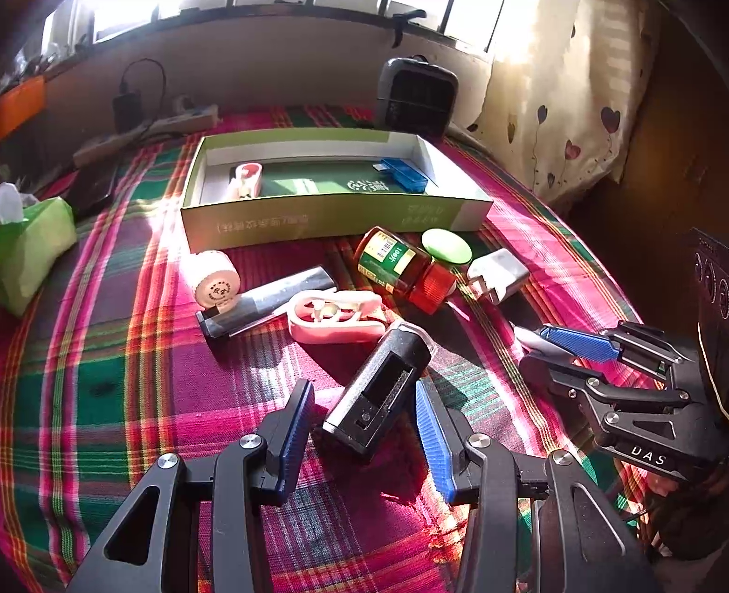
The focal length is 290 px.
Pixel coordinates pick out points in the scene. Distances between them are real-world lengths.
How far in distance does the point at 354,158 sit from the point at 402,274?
20.3 centimetres

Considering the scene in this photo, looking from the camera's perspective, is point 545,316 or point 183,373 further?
point 545,316

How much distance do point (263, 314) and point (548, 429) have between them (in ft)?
0.569

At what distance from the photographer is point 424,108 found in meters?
0.346

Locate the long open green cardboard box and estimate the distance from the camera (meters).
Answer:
(317, 219), 0.180 meters

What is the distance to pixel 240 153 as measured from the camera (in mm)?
246

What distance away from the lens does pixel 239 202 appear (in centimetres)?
14.9

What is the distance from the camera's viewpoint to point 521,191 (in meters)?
0.370

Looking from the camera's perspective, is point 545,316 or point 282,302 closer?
point 282,302

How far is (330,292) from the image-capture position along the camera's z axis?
0.145 metres

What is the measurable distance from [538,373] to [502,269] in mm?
76

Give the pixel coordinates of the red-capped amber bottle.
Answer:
[401, 270]

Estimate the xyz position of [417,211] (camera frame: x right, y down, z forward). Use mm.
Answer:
(39, -63, 203)

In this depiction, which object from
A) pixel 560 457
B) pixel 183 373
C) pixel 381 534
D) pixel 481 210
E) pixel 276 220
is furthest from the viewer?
pixel 481 210

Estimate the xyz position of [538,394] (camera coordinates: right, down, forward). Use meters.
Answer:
(0.107, 0.059, 0.146)

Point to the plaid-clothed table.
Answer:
(107, 391)

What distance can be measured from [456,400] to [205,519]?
0.132 meters

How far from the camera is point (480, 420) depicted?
12.9cm

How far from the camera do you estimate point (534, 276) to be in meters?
0.222

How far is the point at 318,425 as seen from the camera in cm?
11.5
